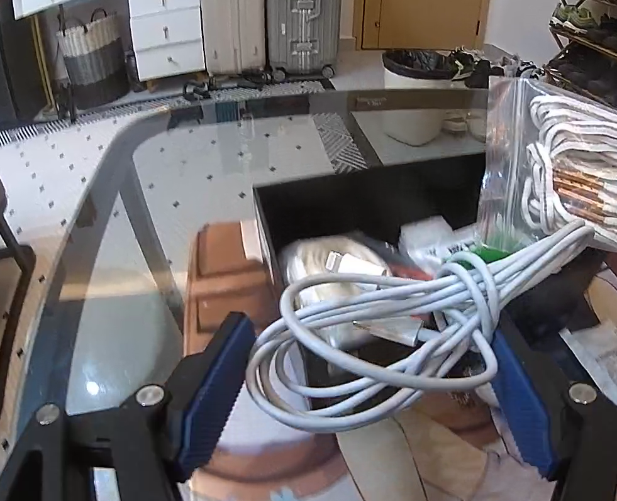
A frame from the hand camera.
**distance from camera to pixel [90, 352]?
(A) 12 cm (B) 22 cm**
(B) 22 cm

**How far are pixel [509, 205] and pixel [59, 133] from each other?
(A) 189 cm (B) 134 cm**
(A) 189 cm

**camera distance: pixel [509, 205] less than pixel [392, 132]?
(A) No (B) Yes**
(B) Yes

